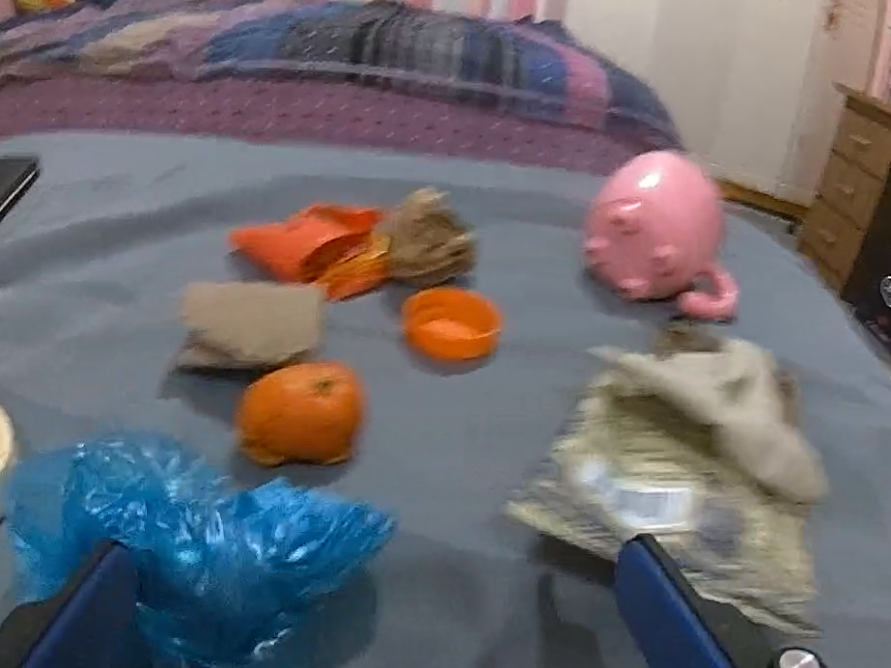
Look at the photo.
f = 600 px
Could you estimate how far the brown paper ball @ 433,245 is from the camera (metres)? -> Depth: 0.275 m.
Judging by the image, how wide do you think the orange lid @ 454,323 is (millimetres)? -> I'd estimate 44 mm.
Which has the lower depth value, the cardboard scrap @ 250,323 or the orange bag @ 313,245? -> The cardboard scrap.
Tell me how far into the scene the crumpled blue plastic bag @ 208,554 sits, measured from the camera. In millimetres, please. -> Depth: 119 mm.
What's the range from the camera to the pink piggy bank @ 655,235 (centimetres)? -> 27.8 cm.
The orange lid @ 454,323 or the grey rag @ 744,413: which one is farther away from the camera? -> Probably the orange lid.
